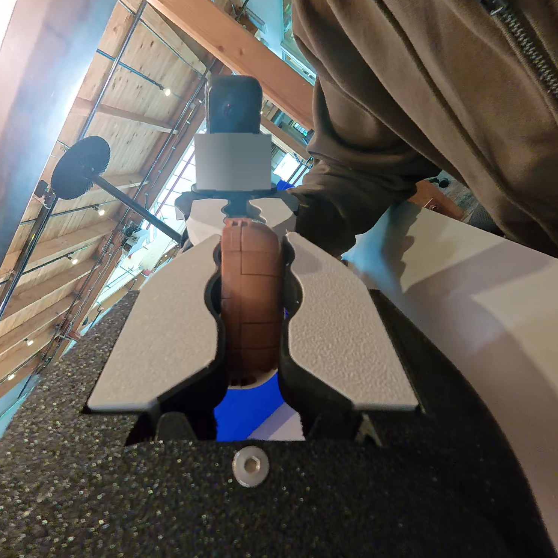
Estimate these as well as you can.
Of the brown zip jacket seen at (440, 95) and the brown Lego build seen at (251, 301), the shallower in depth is the brown Lego build.
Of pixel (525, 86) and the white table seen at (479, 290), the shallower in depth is pixel (525, 86).
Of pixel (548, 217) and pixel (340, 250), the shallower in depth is pixel (548, 217).
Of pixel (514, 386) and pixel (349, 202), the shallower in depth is pixel (514, 386).
